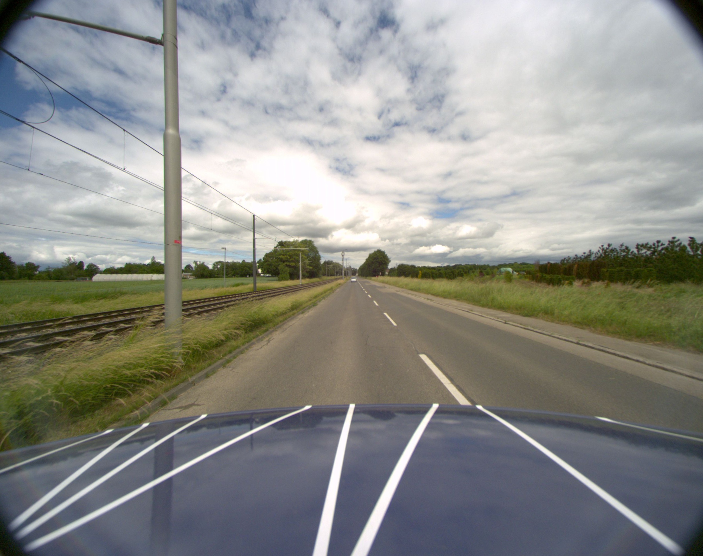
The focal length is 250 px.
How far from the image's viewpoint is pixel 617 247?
32.2 metres

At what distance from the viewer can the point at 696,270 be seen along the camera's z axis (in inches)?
746

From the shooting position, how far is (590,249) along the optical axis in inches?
1675

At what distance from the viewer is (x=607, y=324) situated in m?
6.76

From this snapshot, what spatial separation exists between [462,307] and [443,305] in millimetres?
1016

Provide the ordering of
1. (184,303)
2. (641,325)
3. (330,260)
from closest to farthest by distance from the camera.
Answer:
(641,325) → (184,303) → (330,260)

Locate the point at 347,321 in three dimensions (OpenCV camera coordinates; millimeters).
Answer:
(-219, 1579, 9658)

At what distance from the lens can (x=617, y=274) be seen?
2336cm

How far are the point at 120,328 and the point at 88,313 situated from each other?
23.6 feet

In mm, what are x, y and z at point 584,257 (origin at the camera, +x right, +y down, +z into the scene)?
(40865, -4156, 43473)

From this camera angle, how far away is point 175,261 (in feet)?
12.9

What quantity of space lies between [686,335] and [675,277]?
23.0 metres

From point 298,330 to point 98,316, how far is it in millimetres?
10881

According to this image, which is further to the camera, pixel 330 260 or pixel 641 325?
pixel 330 260

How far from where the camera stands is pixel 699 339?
193 inches

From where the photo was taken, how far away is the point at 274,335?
296 inches

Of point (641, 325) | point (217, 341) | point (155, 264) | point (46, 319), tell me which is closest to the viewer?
point (155, 264)

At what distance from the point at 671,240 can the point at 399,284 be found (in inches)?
1063

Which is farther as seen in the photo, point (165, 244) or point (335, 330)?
point (335, 330)

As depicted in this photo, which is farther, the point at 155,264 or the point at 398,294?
the point at 398,294

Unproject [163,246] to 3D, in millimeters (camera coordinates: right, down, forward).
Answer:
(-2892, -516, 3765)

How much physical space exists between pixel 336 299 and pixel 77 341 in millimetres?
13602

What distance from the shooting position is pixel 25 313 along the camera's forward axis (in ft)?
37.5
